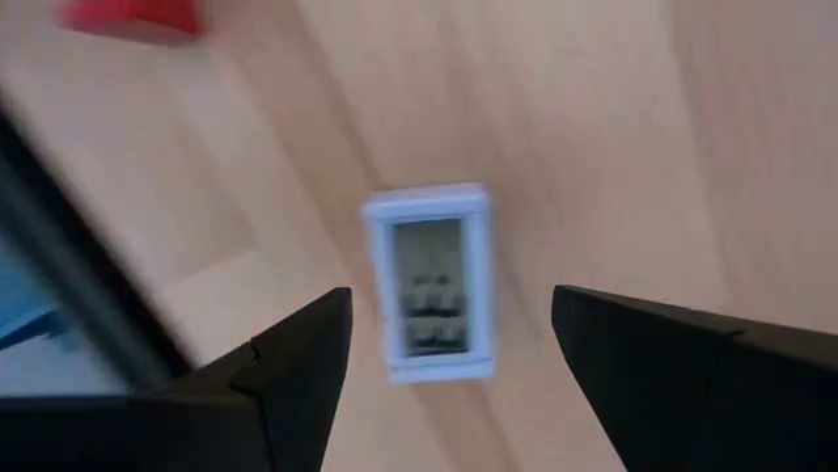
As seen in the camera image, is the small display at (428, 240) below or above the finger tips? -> In the camera image, the small display at (428, 240) is above the finger tips.
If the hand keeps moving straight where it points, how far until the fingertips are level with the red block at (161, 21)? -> Around 0.7 inches forward.
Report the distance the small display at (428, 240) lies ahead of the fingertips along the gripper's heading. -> I'd say 0.9 inches.
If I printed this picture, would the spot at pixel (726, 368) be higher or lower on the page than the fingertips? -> The spot at pixel (726, 368) is lower in the picture.
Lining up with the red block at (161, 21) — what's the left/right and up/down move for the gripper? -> Needs 2.9 inches left and 2.7 inches up to point at the red block at (161, 21).
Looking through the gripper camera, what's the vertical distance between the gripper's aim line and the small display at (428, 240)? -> 0.4 inches up.
